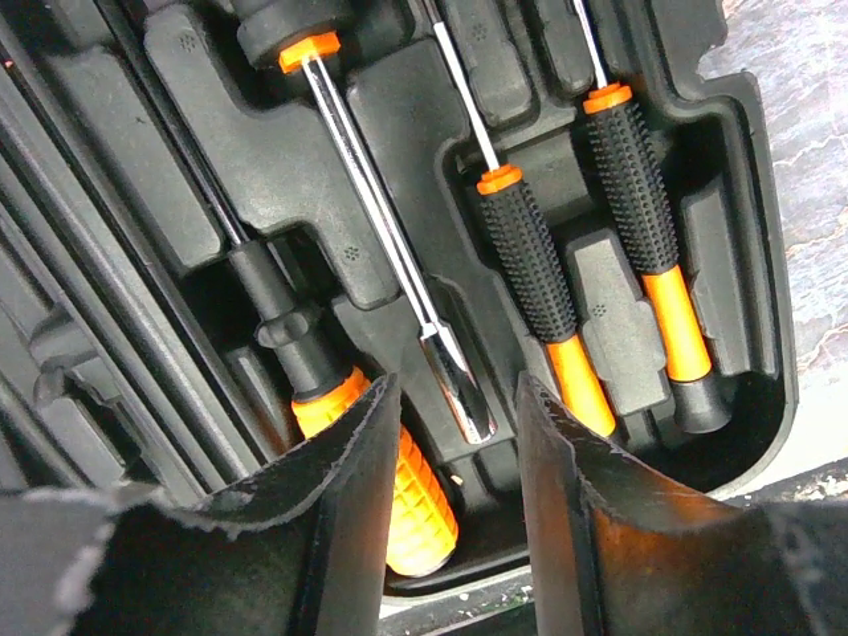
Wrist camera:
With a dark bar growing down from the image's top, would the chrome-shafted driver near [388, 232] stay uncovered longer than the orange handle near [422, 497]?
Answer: no
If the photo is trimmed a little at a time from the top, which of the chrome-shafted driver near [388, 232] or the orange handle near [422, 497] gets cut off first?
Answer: the chrome-shafted driver
